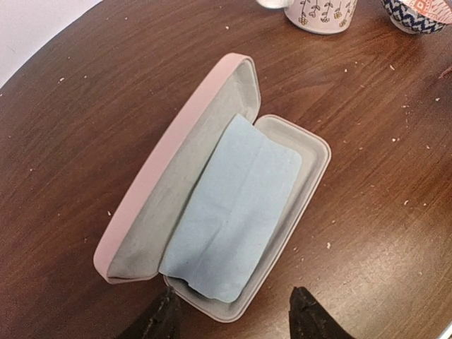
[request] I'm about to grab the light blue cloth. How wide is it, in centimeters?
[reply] 6.7 cm
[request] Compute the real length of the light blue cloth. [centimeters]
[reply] 13.3 cm
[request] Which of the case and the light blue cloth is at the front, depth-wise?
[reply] the case
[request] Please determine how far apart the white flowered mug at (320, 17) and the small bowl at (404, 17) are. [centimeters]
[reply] 12.2 cm
